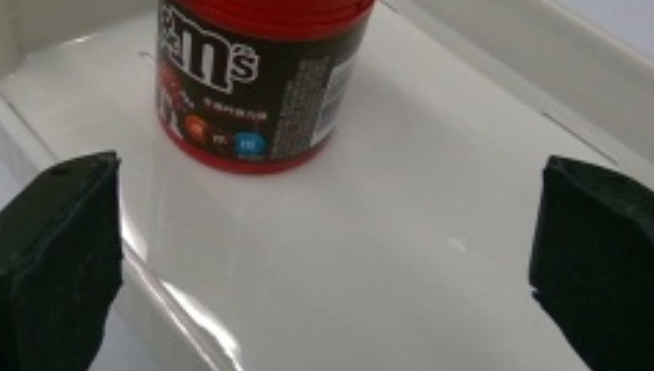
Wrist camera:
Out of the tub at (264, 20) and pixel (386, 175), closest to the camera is the tub at (264, 20).
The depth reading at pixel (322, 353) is 17.0 cm.
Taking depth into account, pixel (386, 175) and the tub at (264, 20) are 8.5 cm apart.
